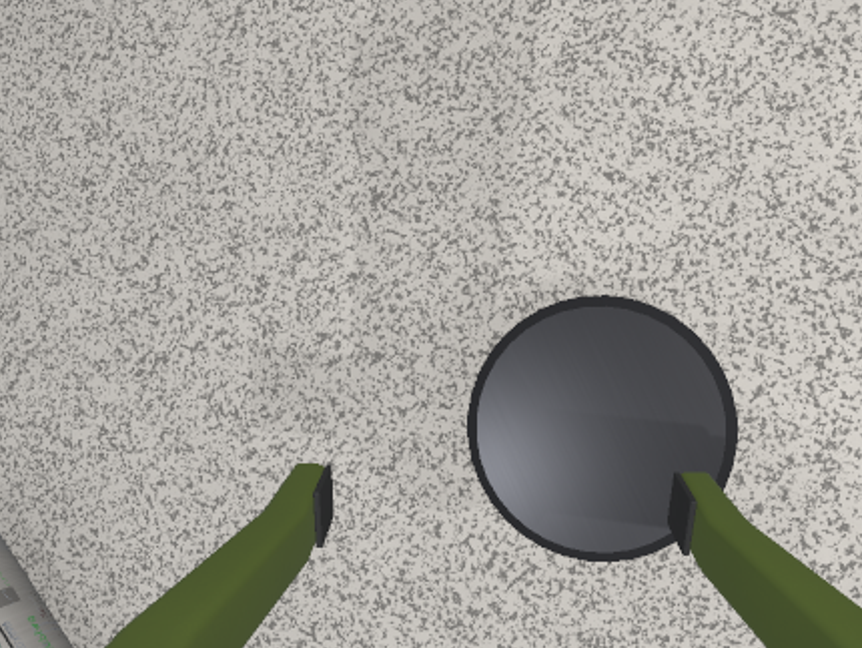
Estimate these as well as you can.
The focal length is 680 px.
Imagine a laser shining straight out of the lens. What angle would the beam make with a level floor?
Approximately 73°.
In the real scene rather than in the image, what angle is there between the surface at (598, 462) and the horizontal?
Approximately 0°.
